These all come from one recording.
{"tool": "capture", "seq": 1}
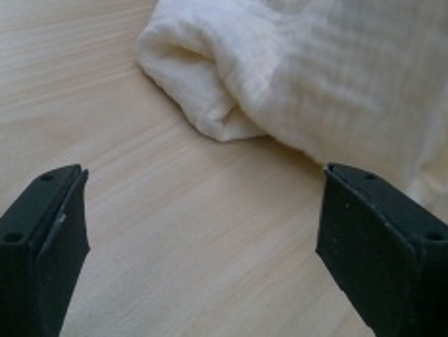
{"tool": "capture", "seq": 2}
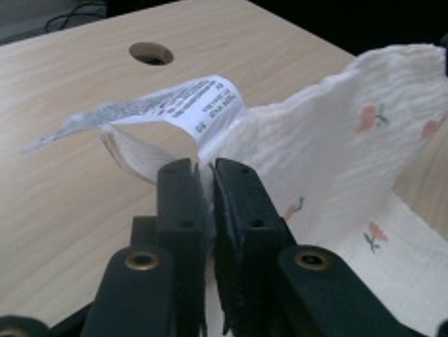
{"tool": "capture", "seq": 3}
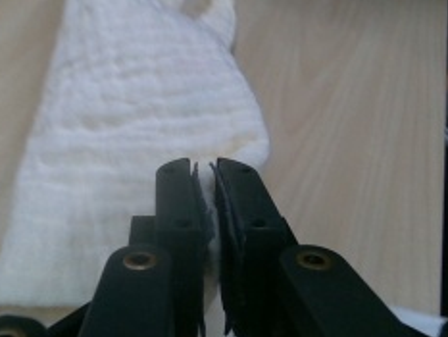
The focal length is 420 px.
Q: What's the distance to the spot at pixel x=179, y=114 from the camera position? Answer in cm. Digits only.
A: 17.4
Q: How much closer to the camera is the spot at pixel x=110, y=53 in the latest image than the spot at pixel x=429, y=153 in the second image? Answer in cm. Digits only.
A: 27.6
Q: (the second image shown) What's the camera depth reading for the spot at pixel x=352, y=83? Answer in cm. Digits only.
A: 23.0
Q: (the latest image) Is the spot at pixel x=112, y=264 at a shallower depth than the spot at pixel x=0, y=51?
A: yes
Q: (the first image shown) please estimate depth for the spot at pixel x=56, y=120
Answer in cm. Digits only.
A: 18.7
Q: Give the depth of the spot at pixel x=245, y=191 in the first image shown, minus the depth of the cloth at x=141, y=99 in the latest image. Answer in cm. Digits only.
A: 3.4
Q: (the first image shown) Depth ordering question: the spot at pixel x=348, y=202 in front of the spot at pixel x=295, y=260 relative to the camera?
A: yes
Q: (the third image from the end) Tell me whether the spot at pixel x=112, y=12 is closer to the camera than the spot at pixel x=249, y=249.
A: no
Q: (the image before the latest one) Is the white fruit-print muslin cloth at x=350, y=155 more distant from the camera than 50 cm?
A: no
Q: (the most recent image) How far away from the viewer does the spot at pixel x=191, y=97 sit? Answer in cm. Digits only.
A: 18.2
